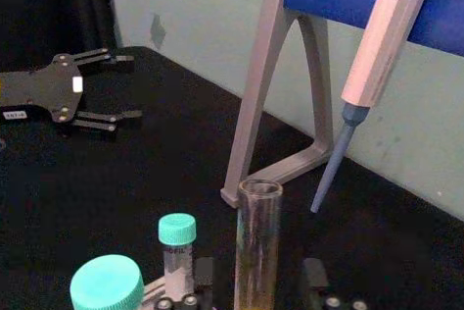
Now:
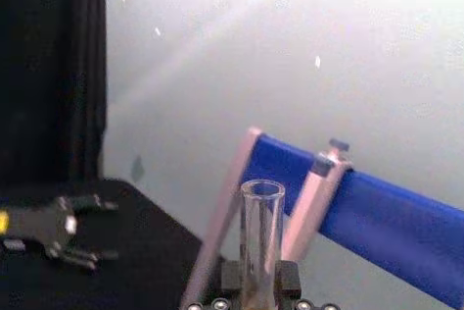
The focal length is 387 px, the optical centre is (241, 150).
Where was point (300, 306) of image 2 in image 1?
on the gripper
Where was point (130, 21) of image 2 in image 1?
out of view
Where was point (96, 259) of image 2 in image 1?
[115, 120]
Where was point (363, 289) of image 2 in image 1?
[449, 125]
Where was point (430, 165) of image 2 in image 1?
out of view
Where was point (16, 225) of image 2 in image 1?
[10, 92]
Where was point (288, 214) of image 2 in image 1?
[357, 25]
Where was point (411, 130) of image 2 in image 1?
out of view
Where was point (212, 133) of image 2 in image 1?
out of view
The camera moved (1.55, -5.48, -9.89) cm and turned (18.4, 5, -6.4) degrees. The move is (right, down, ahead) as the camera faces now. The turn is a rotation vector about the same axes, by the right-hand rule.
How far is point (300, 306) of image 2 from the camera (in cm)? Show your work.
Match in image 1: it moves with the camera, so can't triangulate
Depth by eye: about 13.5 cm
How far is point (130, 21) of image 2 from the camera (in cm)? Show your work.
Match in image 1: out of view, so can't triangulate
Depth by eye: about 90.3 cm
